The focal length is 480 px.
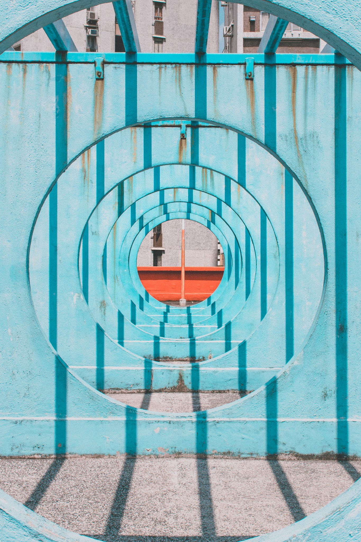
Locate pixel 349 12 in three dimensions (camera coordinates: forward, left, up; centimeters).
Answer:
(221, -77, 119)

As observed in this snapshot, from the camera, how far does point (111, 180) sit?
7062 millimetres

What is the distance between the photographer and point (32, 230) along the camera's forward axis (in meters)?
4.77

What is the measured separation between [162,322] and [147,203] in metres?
2.74

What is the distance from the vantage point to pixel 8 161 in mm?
4766

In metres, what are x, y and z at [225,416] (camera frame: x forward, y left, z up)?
(4.92, -0.46, -1.49)

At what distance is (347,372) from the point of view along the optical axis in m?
4.75

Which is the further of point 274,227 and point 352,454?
point 274,227

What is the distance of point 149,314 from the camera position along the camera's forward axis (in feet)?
43.6

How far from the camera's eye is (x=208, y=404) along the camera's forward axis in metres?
7.06

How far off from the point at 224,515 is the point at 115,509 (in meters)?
0.87

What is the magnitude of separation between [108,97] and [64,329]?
3.74 metres

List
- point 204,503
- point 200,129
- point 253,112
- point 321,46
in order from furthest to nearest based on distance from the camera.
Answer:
point 321,46
point 200,129
point 253,112
point 204,503

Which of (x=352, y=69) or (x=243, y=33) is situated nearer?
(x=352, y=69)

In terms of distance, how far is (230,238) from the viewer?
41.5ft

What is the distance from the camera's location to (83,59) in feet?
15.6

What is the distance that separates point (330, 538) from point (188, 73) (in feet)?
13.4

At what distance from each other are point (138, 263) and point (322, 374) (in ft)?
85.2

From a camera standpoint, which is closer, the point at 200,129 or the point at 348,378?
the point at 348,378

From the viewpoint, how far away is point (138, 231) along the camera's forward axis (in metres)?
11.6

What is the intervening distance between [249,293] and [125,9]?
6803 mm

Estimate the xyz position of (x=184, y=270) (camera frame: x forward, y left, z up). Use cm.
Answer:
(2352, -18, 5)

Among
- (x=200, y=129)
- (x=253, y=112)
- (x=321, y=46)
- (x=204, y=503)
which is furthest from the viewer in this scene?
(x=321, y=46)
